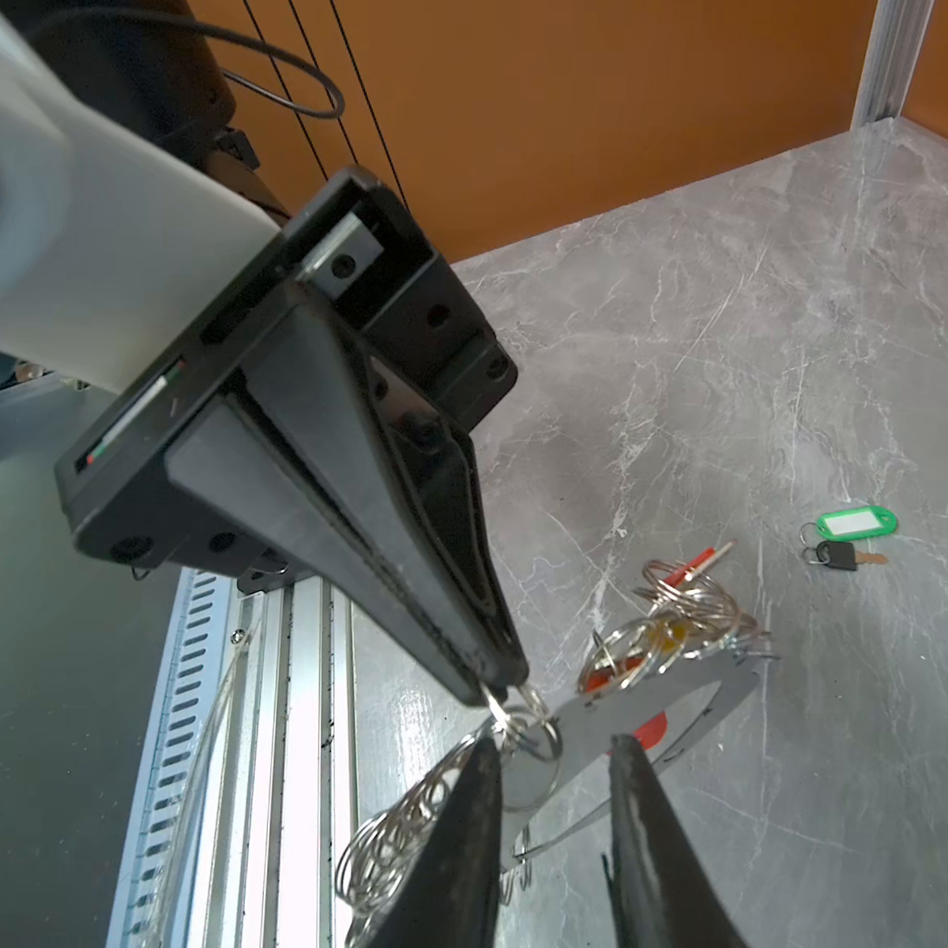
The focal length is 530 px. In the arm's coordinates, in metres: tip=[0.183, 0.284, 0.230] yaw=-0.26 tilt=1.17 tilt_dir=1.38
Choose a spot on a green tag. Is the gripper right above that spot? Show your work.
Green tag: at (864, 521)
Going straight down, the gripper lands at: (565, 788)
Offset right in the image ≈ 0.174 m
Offset up in the image ≈ 0.168 m
Image right, in the arm's axes = (cos(yaw), sin(yaw)) = (cos(-0.26), sin(-0.26)) = (0.966, -0.257)
Image up, in the arm's axes = (-sin(yaw), cos(yaw)) = (0.257, 0.966)
Move = offset right × image right + offset up × image up = 0.174 × (0.966, -0.257) + 0.168 × (0.257, 0.966) = (0.211, 0.118) m
Target = tip + move = (0.183, 0.284) + (0.211, 0.118) = (0.394, 0.402) m
Distance to move = √(0.211² + 0.118²) = 0.242 m
Lined up (within 0.02 m)? 0.242 ≥ 0.02, so no
